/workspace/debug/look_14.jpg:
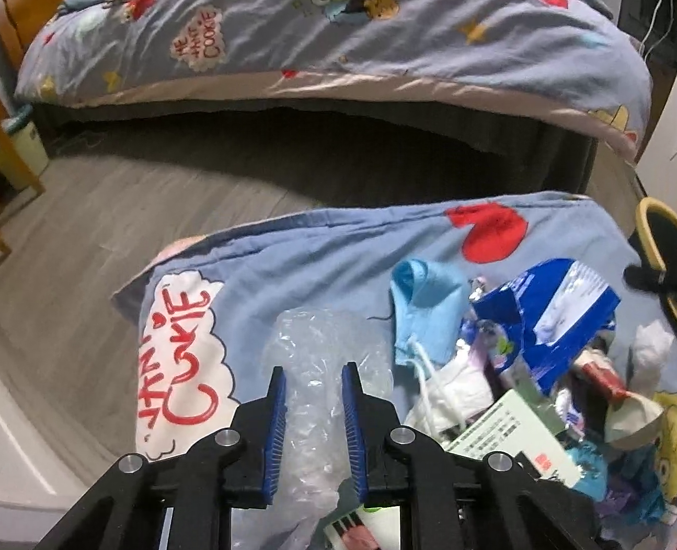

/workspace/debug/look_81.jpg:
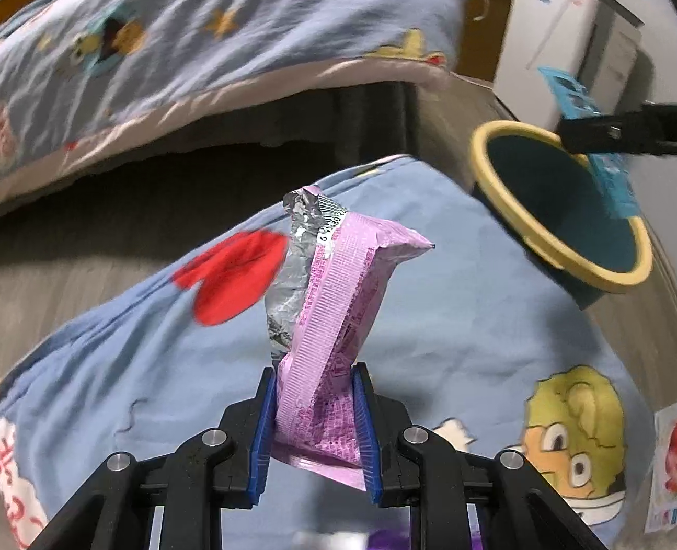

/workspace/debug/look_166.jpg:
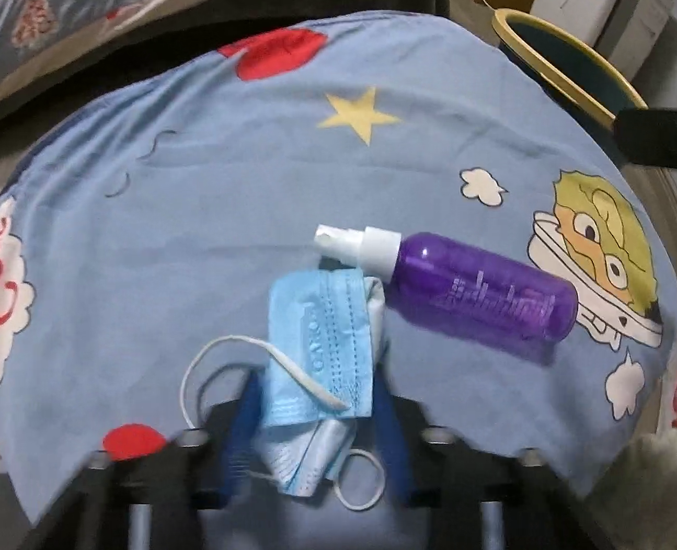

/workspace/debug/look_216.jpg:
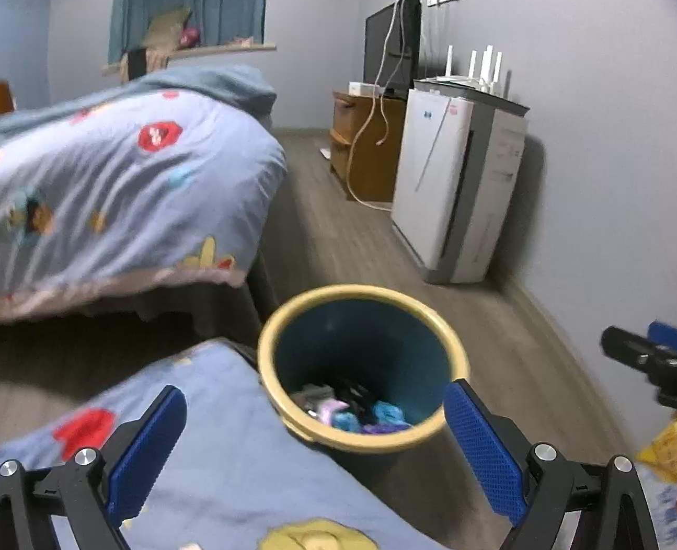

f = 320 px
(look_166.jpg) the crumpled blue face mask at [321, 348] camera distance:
11.1 centimetres
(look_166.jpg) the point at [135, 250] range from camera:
14.8 centimetres
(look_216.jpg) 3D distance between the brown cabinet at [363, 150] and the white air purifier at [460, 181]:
64.4 centimetres
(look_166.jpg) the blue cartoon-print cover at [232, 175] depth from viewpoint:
16.9 centimetres
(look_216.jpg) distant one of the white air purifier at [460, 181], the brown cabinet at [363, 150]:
The brown cabinet
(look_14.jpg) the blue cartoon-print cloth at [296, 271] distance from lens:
23.2 centimetres
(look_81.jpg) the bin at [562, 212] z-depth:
40.5 centimetres
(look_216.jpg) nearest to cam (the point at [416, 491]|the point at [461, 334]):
The point at [416, 491]
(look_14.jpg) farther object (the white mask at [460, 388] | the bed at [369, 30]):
The bed
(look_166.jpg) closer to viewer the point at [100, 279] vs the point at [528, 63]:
The point at [100, 279]
